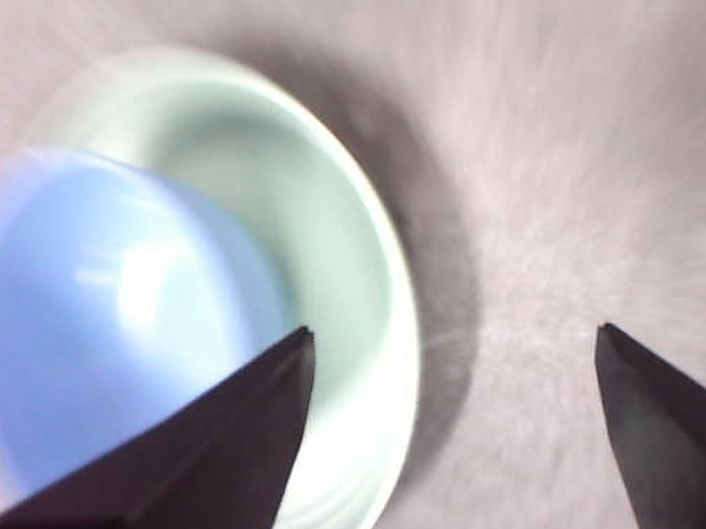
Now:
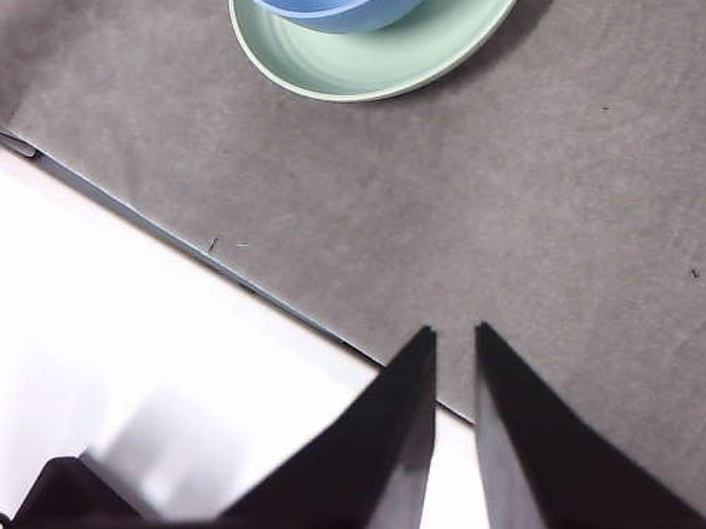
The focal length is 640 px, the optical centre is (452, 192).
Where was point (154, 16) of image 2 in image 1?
out of view
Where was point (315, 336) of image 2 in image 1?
out of view
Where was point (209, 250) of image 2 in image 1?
out of view
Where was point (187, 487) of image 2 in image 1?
out of view
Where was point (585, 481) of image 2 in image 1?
on the gripper
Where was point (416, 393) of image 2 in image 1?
on the gripper
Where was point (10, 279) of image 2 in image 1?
out of view
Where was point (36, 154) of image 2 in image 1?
out of view
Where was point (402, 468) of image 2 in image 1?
on the gripper
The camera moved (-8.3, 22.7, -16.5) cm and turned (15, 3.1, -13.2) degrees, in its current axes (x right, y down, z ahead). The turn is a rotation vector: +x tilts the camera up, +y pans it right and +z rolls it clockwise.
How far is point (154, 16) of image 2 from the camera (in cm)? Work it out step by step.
Same point in image 1: out of view, so can't triangulate
Estimated depth ≈ 45.1 cm
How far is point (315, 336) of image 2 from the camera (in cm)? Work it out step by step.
Same point in image 1: out of view, so can't triangulate
Estimated depth ≈ 34.0 cm
